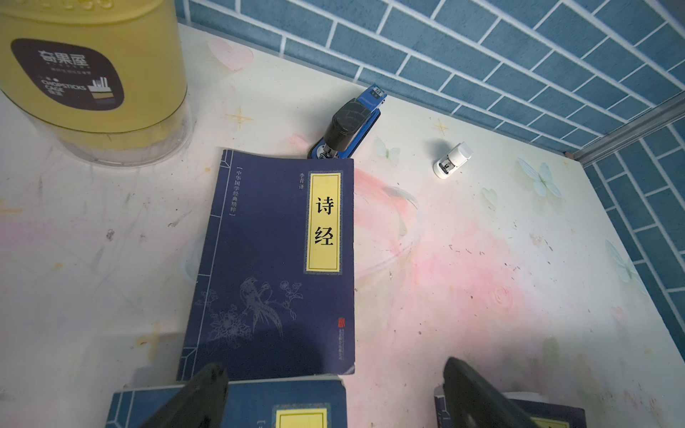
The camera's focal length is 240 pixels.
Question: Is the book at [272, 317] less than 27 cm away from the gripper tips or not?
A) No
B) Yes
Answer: B)

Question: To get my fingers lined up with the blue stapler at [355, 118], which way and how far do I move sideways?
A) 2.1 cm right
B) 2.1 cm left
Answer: A)

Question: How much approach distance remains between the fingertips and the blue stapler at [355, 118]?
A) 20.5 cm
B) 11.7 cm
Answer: A)

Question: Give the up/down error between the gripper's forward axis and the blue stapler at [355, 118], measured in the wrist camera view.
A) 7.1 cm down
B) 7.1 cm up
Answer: B)

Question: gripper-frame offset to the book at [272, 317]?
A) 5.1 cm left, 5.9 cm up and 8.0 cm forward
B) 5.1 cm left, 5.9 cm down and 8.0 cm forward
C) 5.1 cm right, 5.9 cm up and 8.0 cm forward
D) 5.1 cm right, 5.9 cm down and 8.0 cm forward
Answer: B)

